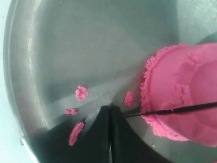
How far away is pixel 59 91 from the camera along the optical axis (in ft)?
0.371

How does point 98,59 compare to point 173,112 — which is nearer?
point 173,112

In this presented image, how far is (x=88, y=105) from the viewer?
11.6cm

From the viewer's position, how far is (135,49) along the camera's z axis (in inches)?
4.93

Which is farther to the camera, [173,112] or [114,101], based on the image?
[114,101]

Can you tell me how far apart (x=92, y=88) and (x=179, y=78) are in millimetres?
57

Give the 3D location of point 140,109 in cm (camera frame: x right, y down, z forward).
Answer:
(2.3, 2.6, 12.2)

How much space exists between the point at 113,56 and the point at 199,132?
0.071m

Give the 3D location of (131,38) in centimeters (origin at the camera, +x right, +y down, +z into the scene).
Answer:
(1.8, -2.7, 12.5)

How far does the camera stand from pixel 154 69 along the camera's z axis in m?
0.119

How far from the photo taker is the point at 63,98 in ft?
0.372

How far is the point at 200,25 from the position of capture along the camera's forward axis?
0.137 metres

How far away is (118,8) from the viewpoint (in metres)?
0.124

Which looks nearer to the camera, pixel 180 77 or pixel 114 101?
pixel 180 77

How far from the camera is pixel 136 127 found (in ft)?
0.399

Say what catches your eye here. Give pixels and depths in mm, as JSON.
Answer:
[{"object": "dough", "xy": [183, 85], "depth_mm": 96}]

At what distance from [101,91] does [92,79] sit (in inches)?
0.42

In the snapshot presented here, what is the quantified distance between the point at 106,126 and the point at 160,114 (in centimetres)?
3.8
